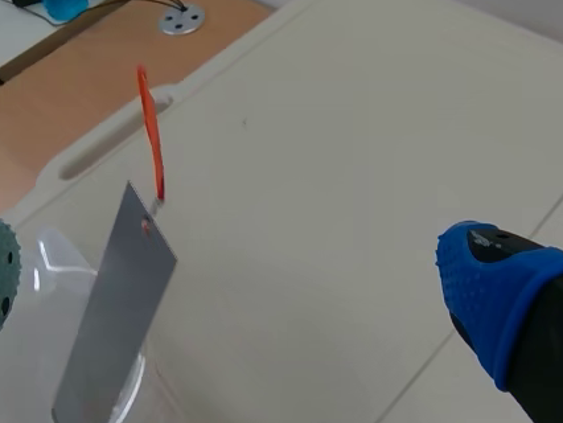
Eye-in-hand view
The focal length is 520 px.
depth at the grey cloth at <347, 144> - Not in the image
handle pixel - <153, 144>
